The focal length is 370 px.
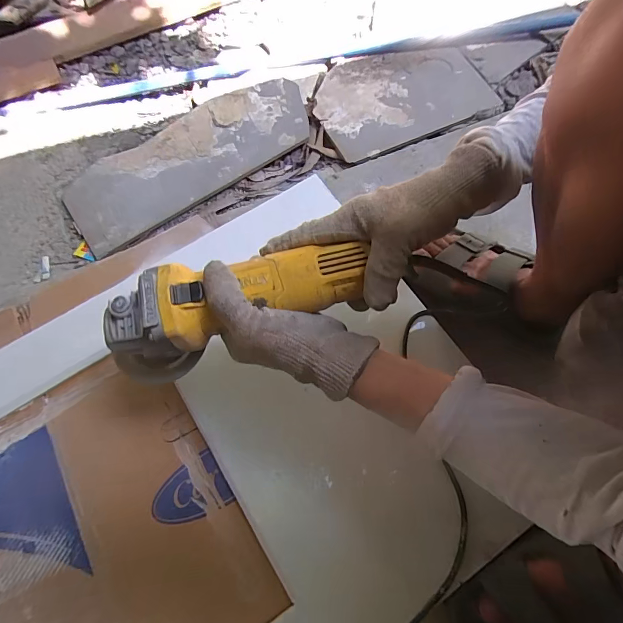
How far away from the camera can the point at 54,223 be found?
61.4cm

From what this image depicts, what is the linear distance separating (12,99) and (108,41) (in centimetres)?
22.3

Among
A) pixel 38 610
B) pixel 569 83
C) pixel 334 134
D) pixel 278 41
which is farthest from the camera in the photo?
pixel 278 41

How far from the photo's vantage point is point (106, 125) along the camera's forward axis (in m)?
0.699

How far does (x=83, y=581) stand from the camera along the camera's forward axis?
0.426 metres

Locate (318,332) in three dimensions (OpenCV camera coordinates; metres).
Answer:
(0.006, 0.017, 0.300)

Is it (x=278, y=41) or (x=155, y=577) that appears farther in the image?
(x=278, y=41)

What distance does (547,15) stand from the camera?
760 millimetres

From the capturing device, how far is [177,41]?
30.72 inches

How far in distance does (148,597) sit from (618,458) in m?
0.487

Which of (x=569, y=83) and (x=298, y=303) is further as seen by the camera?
(x=298, y=303)

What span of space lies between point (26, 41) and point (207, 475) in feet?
2.970

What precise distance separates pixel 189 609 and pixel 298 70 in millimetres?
870

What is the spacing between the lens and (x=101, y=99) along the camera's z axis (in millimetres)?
714

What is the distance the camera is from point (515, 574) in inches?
15.91

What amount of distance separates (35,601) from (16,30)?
1.019 metres

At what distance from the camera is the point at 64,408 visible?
48.9 centimetres

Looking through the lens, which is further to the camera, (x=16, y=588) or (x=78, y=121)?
(x=78, y=121)

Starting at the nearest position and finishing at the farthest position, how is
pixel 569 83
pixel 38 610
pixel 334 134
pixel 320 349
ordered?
pixel 569 83 < pixel 320 349 < pixel 38 610 < pixel 334 134

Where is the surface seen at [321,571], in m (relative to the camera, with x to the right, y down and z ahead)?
(0.012, 0.298, 0.424)

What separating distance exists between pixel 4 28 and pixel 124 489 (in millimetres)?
943

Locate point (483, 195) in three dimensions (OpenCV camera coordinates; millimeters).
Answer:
(142, -96, 304)

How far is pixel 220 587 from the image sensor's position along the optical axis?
422mm
